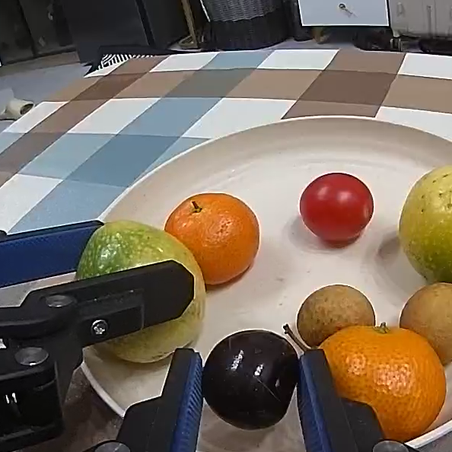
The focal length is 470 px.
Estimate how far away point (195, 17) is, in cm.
213.7
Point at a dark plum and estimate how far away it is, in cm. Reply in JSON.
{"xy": [251, 388], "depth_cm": 10.9}
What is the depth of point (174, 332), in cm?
16.0
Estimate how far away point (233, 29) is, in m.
1.887
